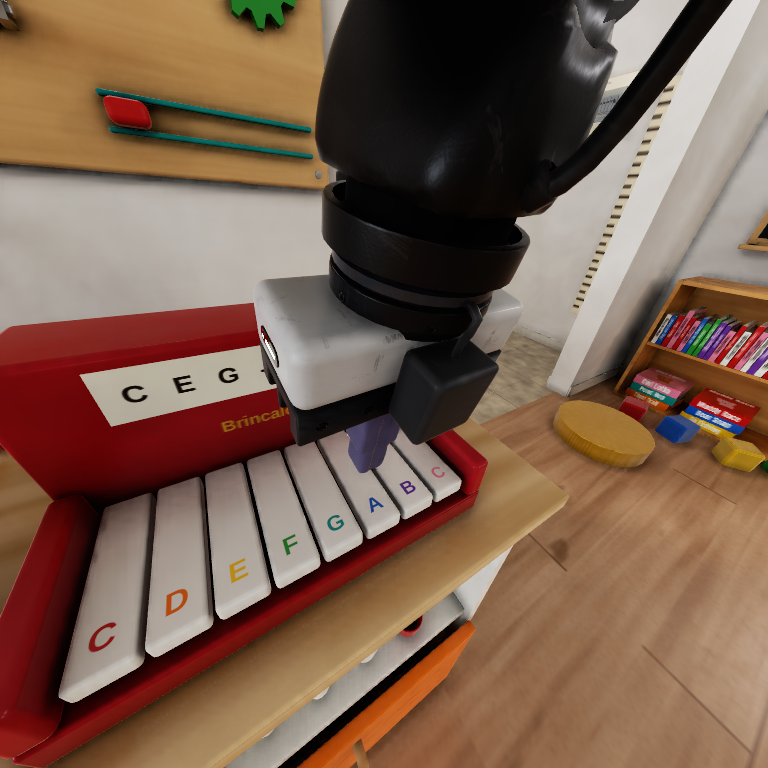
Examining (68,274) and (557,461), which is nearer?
(68,274)

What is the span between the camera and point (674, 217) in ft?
4.079

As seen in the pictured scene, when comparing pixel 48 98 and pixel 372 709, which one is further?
pixel 372 709

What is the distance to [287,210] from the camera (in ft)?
1.614

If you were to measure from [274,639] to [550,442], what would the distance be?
4.598 feet

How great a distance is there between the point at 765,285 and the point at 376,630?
219.8 centimetres

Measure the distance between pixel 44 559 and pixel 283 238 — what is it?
50.5cm

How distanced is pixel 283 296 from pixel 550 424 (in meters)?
1.595

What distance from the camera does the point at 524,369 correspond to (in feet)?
6.213

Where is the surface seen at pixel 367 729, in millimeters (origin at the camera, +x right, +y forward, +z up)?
(-23, 384, -473)

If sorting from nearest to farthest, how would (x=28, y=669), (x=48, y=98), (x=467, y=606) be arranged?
1. (x=28, y=669)
2. (x=48, y=98)
3. (x=467, y=606)

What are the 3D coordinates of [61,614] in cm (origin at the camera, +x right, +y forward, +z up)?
(-17.3, 15.1, -12.4)

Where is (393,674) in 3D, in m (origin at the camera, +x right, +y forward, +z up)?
(0.019, 0.550, -0.569)

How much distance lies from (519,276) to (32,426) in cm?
269.5

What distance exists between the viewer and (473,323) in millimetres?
90

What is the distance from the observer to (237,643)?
17.3 centimetres

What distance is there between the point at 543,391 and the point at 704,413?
0.708 m

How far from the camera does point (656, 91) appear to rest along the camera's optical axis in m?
0.054

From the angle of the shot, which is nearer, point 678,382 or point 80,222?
point 80,222

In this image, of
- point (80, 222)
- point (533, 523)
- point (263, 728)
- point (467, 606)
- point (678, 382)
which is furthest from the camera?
point (678, 382)

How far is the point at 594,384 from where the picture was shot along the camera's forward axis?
1.762m

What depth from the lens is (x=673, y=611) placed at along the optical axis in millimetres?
760

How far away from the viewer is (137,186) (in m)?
0.389
